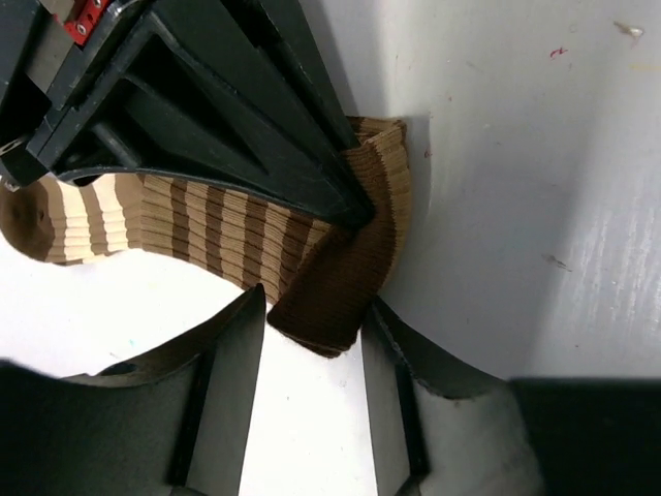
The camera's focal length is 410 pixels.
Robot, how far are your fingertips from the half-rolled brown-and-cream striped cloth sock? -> approx. 1.5 cm
